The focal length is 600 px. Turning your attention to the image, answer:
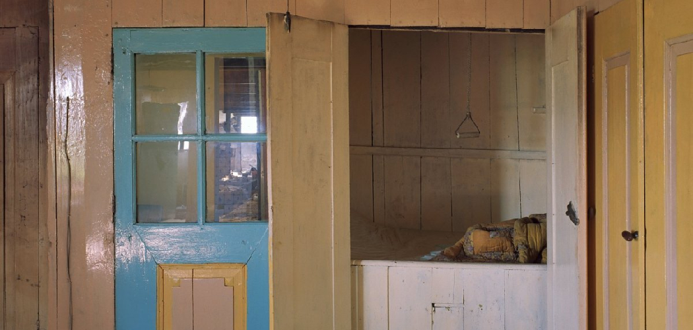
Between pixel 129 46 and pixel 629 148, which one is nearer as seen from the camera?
pixel 629 148

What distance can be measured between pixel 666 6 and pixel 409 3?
1340 millimetres

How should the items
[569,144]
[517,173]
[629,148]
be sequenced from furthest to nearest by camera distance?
[517,173] > [569,144] > [629,148]

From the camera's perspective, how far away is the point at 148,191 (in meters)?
3.19

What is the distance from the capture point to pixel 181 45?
3.14 metres

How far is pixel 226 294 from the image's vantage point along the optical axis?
3.16 meters

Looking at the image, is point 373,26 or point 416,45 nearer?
point 373,26

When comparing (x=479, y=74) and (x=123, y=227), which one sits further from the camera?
(x=479, y=74)

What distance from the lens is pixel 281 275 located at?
2.84 metres

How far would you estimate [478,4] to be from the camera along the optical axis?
3.20 meters

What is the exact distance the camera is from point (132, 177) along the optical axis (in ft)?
10.3

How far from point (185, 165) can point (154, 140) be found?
8.1 inches

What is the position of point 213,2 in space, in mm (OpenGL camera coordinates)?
(-702, 855, -3150)

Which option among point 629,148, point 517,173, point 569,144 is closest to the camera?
point 629,148

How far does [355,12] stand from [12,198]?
99.9 inches

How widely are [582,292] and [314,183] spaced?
4.51ft

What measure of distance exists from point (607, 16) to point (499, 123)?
3.12 m

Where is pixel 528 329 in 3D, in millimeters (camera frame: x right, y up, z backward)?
(980, -884, -3219)

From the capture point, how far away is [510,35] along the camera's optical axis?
578 cm

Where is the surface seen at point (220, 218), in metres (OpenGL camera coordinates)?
(-0.67, -0.29, -3.18)

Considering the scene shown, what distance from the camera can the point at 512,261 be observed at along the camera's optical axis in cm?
352

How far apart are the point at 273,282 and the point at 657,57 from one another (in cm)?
186

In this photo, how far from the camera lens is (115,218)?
3.15 metres
